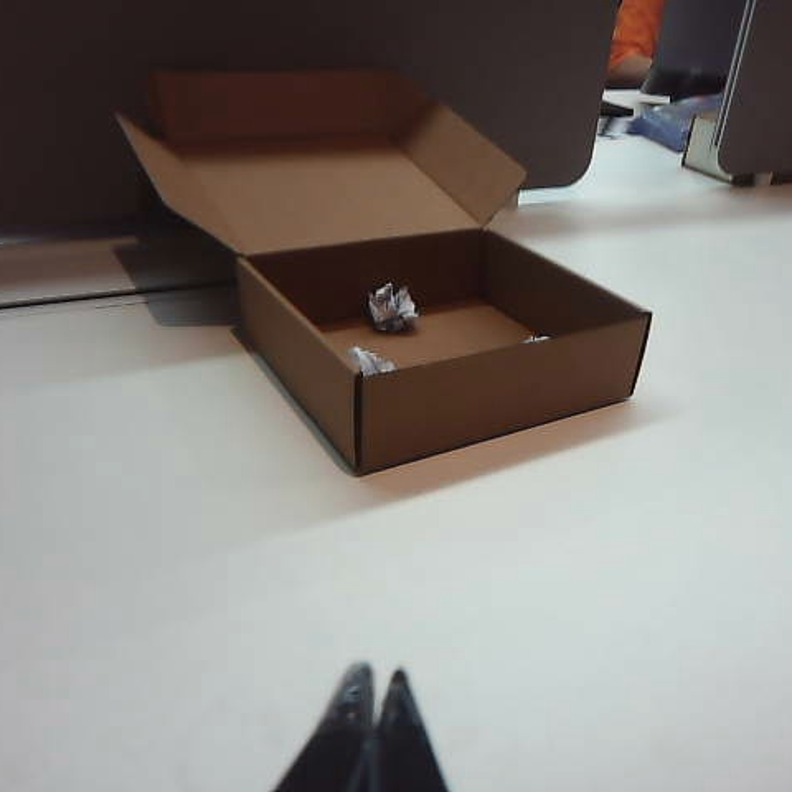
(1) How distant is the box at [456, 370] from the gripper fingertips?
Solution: approx. 31.5 cm
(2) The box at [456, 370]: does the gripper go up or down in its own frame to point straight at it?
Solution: down
